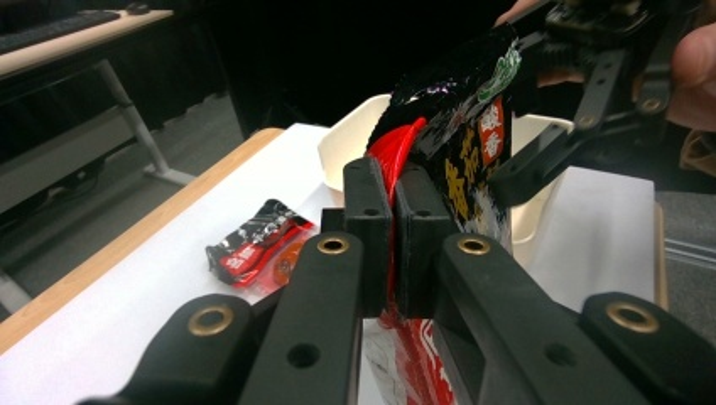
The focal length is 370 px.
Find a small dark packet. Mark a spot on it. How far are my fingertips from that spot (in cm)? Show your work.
Where the fingertips would meet: pixel (374, 187), depth ≈ 10.8 cm
Small dark packet: pixel (259, 248), depth ≈ 39.5 cm
Forward = object depth - fingertip depth = 39.5 - 10.8 = 28.7 cm
Right of the fingertips ≈ -11.1 cm
Down from the fingertips ≈ 5.4 cm
Straight-line distance = √(forward² + right² + down²) = √(28.7² + (-11.1)² + 5.4²) = 31.2 cm
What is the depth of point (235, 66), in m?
1.405
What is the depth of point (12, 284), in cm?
132.9
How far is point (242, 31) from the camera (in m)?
1.347
